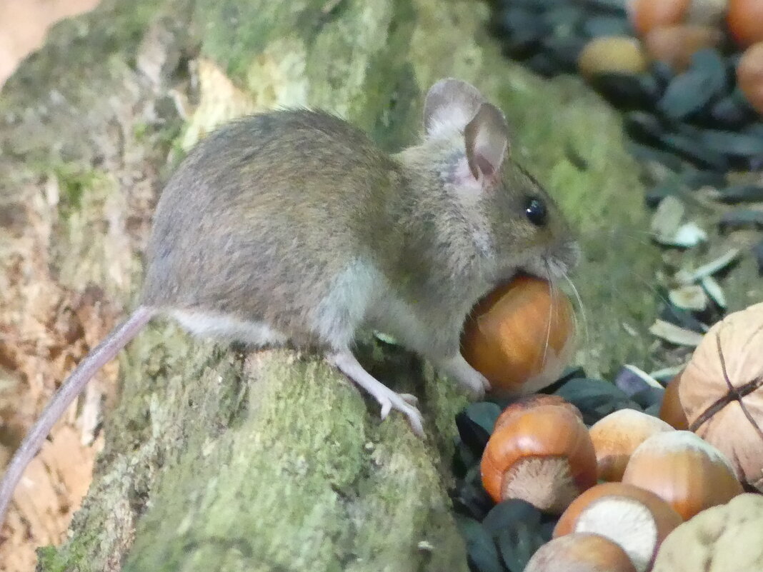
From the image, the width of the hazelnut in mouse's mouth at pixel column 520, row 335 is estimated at 1.9 centimeters.
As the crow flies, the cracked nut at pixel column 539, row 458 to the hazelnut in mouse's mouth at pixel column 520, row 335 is 2.9 centimeters.
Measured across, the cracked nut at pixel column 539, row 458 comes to 1.8 centimeters.
